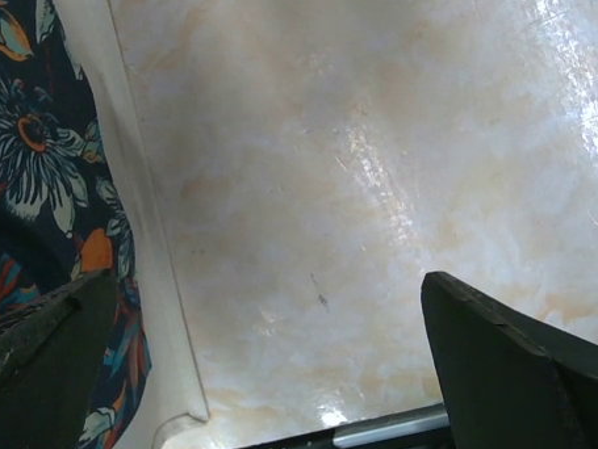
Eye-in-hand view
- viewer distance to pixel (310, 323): 30.5 centimeters.
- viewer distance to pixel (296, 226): 28.0 centimeters.
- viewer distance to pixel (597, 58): 21.3 centimeters.
